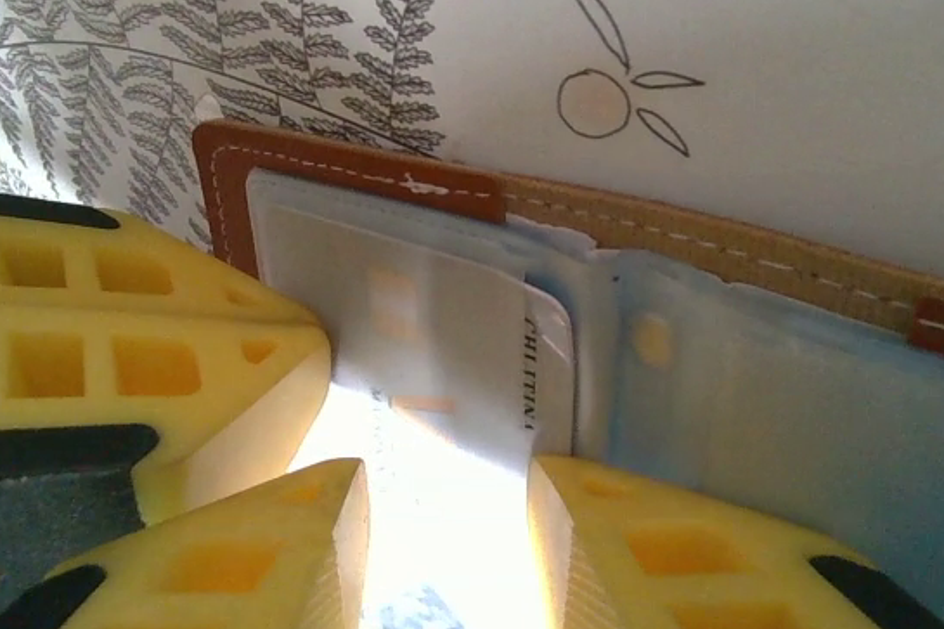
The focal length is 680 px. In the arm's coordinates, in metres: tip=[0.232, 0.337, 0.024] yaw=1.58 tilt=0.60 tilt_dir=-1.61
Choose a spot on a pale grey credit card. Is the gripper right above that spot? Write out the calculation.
Pale grey credit card: at (407, 314)
Spot straight below the gripper: (482, 455)
Error right in the picture ~ -0.013 m
Error up in the picture ~ 0.020 m
Picture right, in the arm's axes = (cos(yaw), sin(yaw)) = (cos(1.58), sin(1.58)) = (-0.009, 1.000)
Picture up, in the arm's axes = (-sin(yaw), cos(yaw)) = (-1.000, -0.009)
Move = error right * picture right + error up * picture up = -0.013 * (-0.009, 1.000) + 0.020 * (-1.000, -0.009) = (-0.020, -0.013) m
Goal = tip + move = (0.232, 0.337) + (-0.020, -0.013) = (0.212, 0.324) m
Distance to move = sqrt((-0.020)**2 + (-0.013)**2) = 0.024 m
Lined up (within 0.02 m)? 0.024 >= 0.02, so no
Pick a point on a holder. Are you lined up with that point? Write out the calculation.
Holder: at (338, 182)
Spot straight below the gripper: (482, 455)
Error right in the picture ~ -0.026 m
Error up in the picture ~ 0.037 m
Picture right, in the arm's axes = (cos(yaw), sin(yaw)) = (cos(1.58), sin(1.58)) = (-0.009, 1.000)
Picture up, in the arm's axes = (-sin(yaw), cos(yaw)) = (-1.000, -0.009)
Move = error right * picture right + error up * picture up = -0.026 * (-0.009, 1.000) + 0.037 * (-1.000, -0.009) = (-0.037, -0.026) m
Goal = tip + move = (0.232, 0.337) + (-0.037, -0.026) = (0.195, 0.311) m
Distance to move = sqrt((-0.037)**2 + (-0.026)**2) = 0.045 m
Lined up (within 0.02 m)? 0.045 >= 0.02, so no
